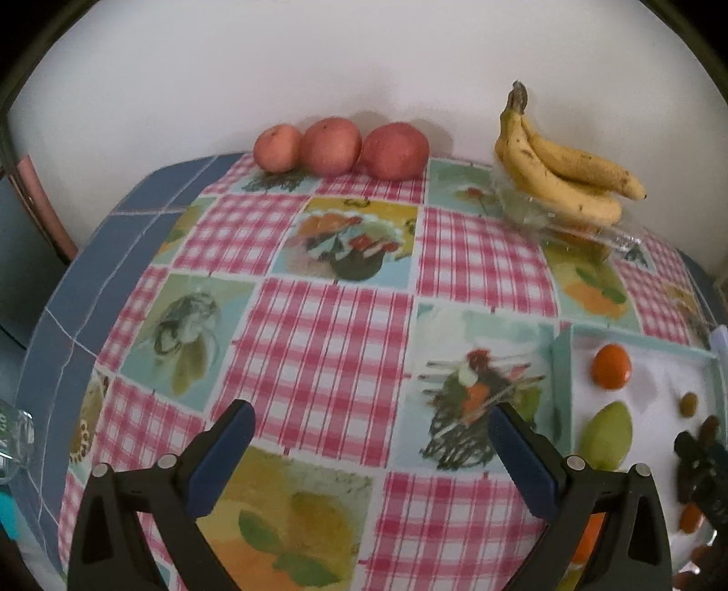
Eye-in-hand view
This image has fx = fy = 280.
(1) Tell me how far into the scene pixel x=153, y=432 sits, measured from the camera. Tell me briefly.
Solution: Depth: 0.153 meters.
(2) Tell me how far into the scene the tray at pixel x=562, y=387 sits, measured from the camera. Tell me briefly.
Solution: 0.150 meters.
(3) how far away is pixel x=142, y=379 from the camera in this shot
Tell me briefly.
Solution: Maybe 0.175 meters.
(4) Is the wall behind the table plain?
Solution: Yes, the wall is plain and pale.
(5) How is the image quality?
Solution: The image is fairly clear but a little soft, with dark corners.
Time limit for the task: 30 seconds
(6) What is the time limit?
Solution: 30 seconds
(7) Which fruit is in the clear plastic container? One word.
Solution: Bananas
